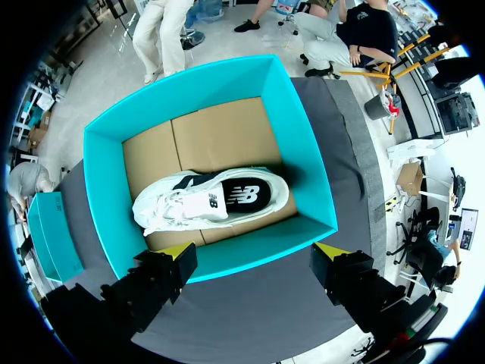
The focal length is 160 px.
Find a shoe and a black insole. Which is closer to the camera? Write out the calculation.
Shoe: pixel (187, 200), depth ~ 21.8 cm
Black insole: pixel (246, 195), depth ~ 27.7 cm
Compare the depths: 21.8 < 27.7
Closer: shoe
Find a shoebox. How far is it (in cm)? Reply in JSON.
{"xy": [231, 113], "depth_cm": 31.5}
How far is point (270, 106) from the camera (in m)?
0.30
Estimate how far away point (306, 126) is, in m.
0.20
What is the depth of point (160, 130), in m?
0.29
